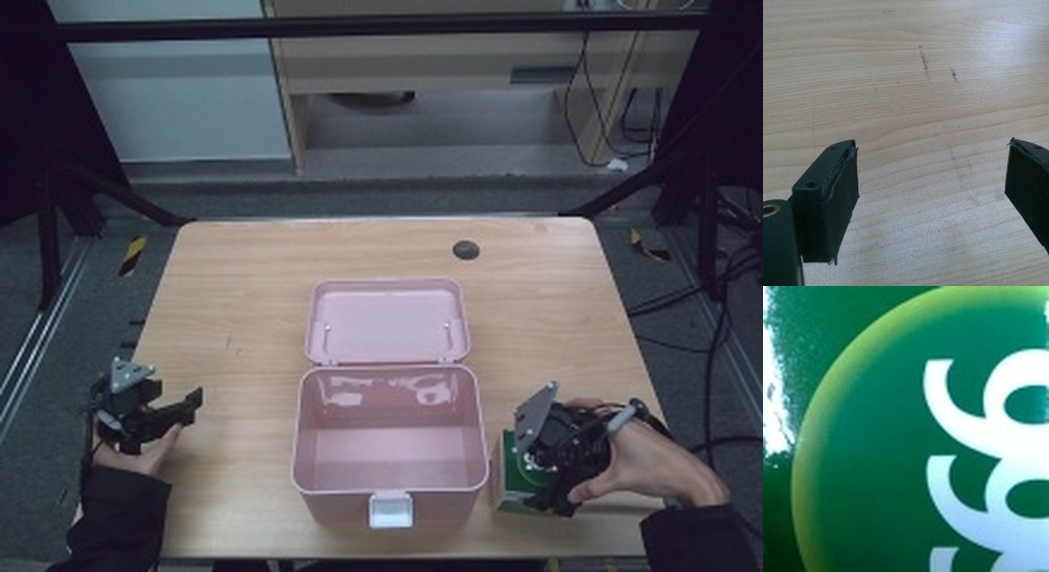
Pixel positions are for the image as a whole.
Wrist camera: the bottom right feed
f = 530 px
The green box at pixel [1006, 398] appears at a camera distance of 2.3 inches.
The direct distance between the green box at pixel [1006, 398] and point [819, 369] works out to 0.8 inches.
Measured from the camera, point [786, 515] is 2.5 inches away.
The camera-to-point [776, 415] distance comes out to 2.5 inches.
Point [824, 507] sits 2.5 inches from the camera.
